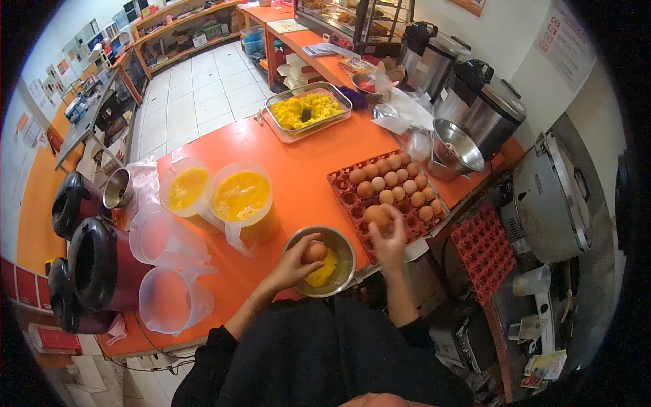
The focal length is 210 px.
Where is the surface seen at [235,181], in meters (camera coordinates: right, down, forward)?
(-0.166, -0.044, 0.418)

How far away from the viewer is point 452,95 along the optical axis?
0.611 meters

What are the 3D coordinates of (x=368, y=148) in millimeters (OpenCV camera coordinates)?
(185, -184, 674)

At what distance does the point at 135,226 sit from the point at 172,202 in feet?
0.422

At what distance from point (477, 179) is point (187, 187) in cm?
105.5

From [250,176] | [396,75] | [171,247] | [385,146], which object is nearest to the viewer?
[171,247]

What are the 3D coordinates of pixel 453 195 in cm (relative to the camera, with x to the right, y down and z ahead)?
(53.9, -2.9, 67.5)

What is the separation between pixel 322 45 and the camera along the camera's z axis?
1.027 metres

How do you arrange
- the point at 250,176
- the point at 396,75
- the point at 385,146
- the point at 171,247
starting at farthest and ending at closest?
the point at 396,75 → the point at 385,146 → the point at 250,176 → the point at 171,247

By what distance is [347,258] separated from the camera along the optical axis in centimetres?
51.8

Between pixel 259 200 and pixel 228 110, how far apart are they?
1.951 m

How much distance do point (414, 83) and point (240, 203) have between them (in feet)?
3.173

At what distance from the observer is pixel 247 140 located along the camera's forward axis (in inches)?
63.45

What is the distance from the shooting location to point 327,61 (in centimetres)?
99.3

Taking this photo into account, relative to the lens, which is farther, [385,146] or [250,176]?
[385,146]

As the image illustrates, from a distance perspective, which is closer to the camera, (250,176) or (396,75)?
(250,176)

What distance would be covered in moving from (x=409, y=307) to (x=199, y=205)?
49.2 centimetres

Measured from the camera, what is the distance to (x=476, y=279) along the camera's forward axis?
0.511 meters

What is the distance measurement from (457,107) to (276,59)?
1.784 meters

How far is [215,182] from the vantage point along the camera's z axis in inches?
16.20

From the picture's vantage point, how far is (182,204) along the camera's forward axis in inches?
15.37

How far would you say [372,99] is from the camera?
2.557ft
